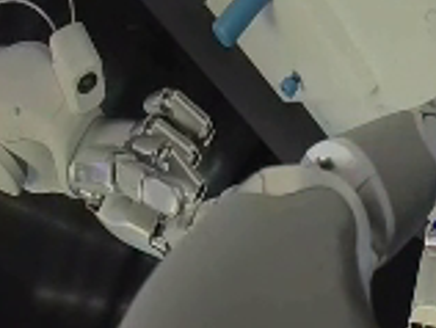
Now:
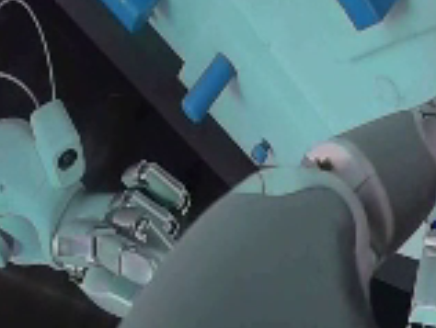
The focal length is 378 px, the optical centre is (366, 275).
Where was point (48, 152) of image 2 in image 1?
[67, 76]
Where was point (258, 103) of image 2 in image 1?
[292, 32]
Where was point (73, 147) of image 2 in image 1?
[93, 70]
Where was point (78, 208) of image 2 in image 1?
[97, 133]
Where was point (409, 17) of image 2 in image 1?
out of view
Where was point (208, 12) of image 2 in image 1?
out of view
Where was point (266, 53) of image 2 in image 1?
out of view
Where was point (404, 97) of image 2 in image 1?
out of view
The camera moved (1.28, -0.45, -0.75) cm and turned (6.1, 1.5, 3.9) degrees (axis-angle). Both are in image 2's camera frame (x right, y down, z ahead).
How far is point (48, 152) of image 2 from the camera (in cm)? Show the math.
Same point in image 1: (67, 76)
Lens distortion: too large to triangulate
Depth by eye ≈ 22.8 cm
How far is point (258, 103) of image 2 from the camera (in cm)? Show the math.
Same point in image 1: (292, 32)
Lens distortion: too large to triangulate
Depth by eye ≈ 24.3 cm
